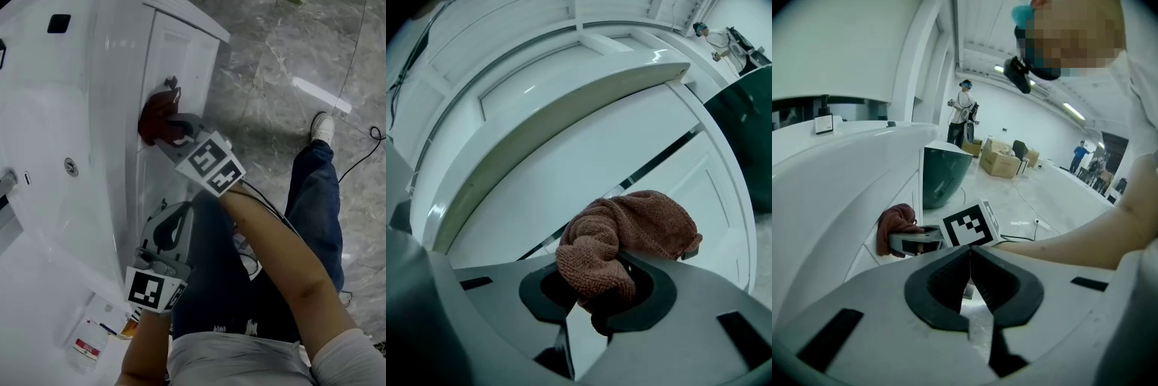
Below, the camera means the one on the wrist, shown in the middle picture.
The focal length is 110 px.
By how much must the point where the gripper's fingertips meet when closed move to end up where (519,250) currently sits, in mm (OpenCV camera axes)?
(-87, 20, 24)

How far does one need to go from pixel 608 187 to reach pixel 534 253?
0.12 metres

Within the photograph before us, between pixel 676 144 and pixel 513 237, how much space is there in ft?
0.79

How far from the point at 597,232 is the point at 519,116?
14.1 cm

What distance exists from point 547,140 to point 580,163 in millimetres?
51

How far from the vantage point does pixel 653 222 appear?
8.2cm

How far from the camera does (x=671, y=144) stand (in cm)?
11.0

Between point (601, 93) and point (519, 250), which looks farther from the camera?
point (519, 250)

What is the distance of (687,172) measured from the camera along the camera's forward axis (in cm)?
10.5

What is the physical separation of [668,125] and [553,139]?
153 millimetres

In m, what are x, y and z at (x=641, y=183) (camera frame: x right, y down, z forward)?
(0.068, -0.010, 0.113)

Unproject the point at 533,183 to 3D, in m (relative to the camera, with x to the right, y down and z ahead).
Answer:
(-0.056, -0.011, 0.138)

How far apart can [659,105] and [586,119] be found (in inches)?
4.40

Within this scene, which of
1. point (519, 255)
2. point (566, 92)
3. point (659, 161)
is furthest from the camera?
point (519, 255)

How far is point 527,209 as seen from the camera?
12.9 cm

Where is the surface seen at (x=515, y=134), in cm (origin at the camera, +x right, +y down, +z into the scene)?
(-7.4, -6.6, 11.7)

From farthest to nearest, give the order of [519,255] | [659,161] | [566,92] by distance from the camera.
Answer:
[519,255], [659,161], [566,92]

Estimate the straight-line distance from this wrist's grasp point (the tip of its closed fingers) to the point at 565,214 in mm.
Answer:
41

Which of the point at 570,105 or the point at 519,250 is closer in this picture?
the point at 570,105

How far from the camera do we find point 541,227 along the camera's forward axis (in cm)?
12.5

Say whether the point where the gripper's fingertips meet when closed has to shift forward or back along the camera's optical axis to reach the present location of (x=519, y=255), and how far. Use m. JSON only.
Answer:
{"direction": "forward", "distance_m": 0.026}

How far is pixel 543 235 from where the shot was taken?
12.5 cm

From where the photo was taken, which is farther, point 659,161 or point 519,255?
point 519,255

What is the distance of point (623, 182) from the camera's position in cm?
11.7

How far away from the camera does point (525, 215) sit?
0.420 ft

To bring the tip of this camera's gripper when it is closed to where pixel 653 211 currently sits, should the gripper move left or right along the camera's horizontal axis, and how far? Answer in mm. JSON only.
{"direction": "right", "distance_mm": 51}

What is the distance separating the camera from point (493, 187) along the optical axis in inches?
5.41
